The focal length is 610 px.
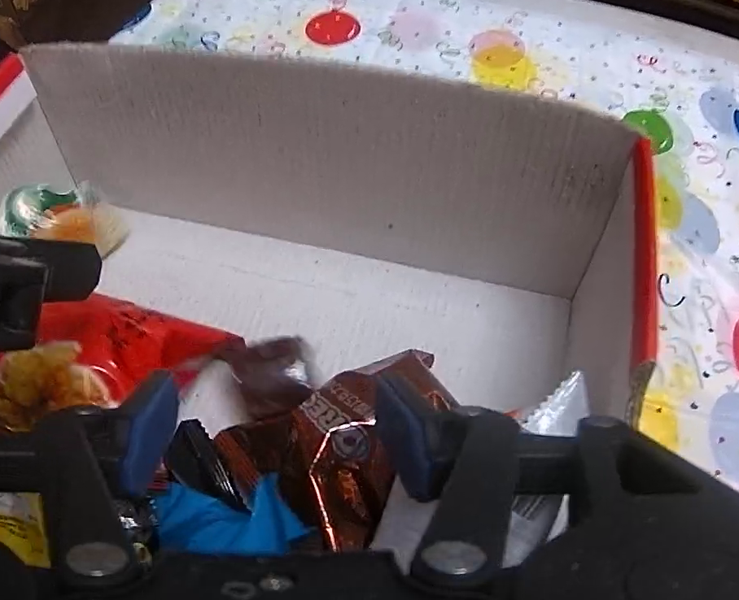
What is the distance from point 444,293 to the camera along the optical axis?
0.29 metres

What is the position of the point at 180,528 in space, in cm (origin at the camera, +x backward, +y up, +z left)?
(-18.2, -7.6, 5.9)

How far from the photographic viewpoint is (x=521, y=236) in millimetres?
261

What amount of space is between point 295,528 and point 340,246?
6.64 inches

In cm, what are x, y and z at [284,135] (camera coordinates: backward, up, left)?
(-25.0, 7.0, 3.5)

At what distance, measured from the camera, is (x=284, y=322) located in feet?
0.93

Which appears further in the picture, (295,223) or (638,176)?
(295,223)

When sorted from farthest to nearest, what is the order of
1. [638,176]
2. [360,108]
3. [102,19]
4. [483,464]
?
[102,19], [360,108], [638,176], [483,464]

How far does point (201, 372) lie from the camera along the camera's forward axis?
26.1 cm

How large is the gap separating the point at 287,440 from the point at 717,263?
25.4 cm

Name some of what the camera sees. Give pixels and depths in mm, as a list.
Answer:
- copper bag (340,446): 193 mm
- dark foil-wrapped snack (271,365): 244 mm

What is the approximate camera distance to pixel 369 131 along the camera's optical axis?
0.24 metres

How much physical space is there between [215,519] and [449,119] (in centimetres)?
16.5

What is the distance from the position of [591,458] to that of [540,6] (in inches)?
17.81

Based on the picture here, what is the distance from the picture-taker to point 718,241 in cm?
31.1

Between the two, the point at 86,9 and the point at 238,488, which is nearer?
the point at 238,488

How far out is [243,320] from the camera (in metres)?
0.28

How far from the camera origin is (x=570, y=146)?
216 millimetres
